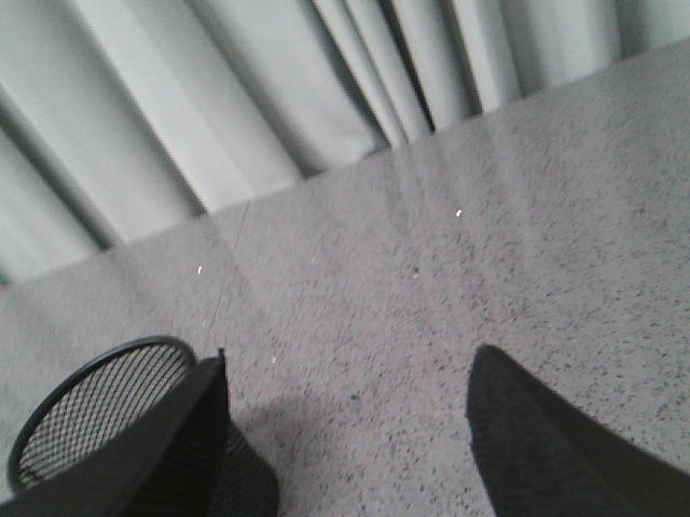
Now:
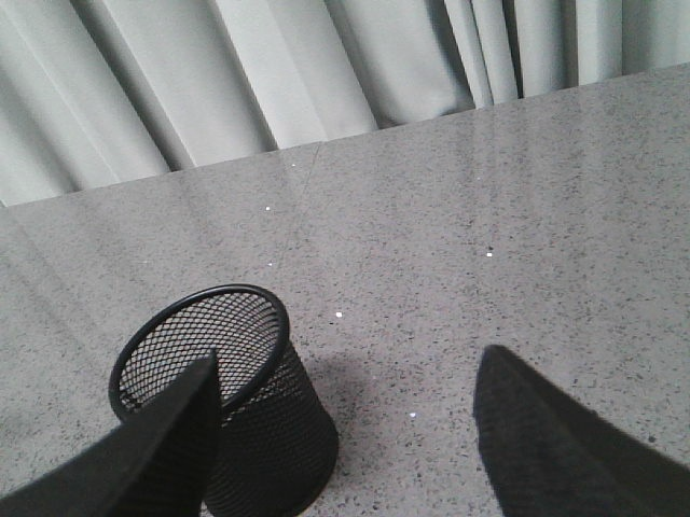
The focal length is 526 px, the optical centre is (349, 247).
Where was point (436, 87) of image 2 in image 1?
[352, 133]
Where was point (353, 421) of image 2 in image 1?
[292, 466]
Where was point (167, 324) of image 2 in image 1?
[75, 392]
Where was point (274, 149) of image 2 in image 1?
[204, 212]
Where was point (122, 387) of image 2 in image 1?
[23, 466]
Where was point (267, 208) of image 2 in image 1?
[199, 269]
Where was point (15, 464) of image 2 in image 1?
out of view
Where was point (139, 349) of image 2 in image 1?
[43, 423]
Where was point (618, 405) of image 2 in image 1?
hidden
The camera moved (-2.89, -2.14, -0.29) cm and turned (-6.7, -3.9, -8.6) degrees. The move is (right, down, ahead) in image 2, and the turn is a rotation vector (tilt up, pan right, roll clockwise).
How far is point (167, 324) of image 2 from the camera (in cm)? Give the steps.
In image 1: (75, 392)
Lens distortion: small
Corrected for the turn = (75, 392) rotated by (6.7, 3.9, 8.6) degrees = (111, 287)
Parallax in x = 111 - 167 = -56 px
Pixels from centre = 111 - 349 = -238 px
Depth = (focal length * move right - pixels from centre * move ahead) / parallax = (526 * (-2.89) - (-238) * (-0.29)) / (-56) = (-1520.14 - 69.02) / (-56) = -1589.16 / (-56) = 28.4 cm
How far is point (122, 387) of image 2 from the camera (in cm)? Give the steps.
In image 1: (23, 466)
Lens distortion: small
Corrected for the turn = (23, 466) rotated by (6.7, 3.9, 8.6) degrees = (58, 346)
Parallax in x = 58 - 122 = -64 px
Pixels from centre = 58 - 349 = -291 px
Depth = (focal length * move right - pixels from centre * move ahead) / parallax = (526 * (-2.89) - (-291) * (-0.29)) / (-64) = (-1520.14 - 84.39) / (-64) = -1604.53 / (-64) = 25.1 cm
